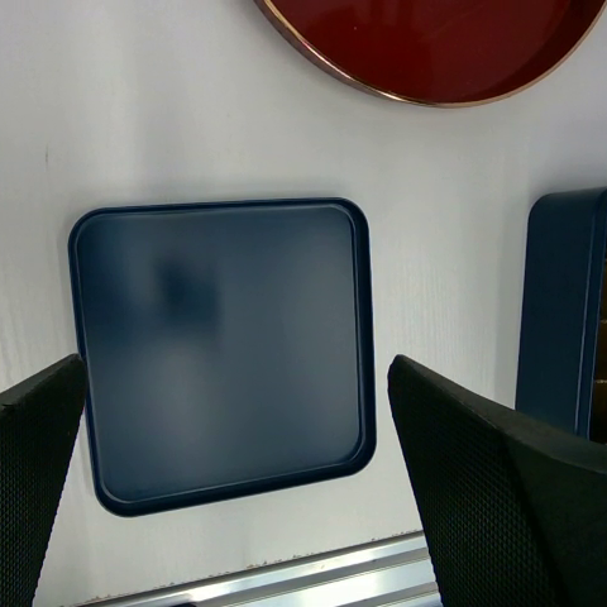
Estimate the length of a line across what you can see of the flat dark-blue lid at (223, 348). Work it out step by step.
Physical size ≈ 18.5 cm
Endpoints: (216, 204), (232, 497)
Size in pixels = √((232 − 216)² + (497 − 204)²) = 293 px
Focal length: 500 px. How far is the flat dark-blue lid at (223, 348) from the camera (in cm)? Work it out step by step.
Depth = focal length × physical size ÷ size in pixels = 500 × 18.5 ÷ 293 = 31.6 cm
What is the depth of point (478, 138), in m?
0.344
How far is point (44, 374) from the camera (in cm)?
12.6
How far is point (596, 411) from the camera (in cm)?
33.3
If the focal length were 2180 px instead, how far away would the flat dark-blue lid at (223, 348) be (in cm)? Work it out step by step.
Depth = focal length × physical size ÷ size in pixels = 2180 × 18.5 ÷ 293 = 137.6 cm
